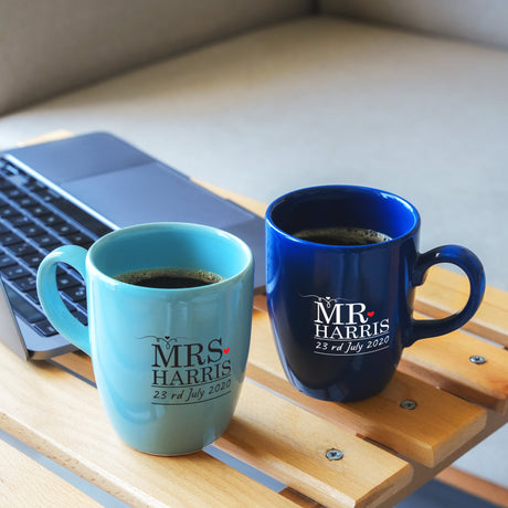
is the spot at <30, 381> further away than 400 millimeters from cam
yes
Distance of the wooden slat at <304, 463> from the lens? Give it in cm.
about 64.4 centimeters
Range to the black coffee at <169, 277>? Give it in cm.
about 64.4 centimeters
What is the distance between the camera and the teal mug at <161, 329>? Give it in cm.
about 59.4 centimeters
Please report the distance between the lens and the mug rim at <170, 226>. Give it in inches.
about 25.4 inches
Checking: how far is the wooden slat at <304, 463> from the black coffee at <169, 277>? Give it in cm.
about 11.8 centimeters
